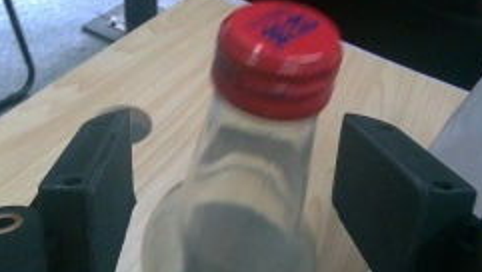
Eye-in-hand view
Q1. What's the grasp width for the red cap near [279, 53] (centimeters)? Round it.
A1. I'd put it at 3 cm.

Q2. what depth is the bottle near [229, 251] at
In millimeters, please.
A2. Around 124 mm.

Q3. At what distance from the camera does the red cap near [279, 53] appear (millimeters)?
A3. Around 87 mm.

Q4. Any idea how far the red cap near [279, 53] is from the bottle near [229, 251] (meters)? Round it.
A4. That's roughly 0.06 m.

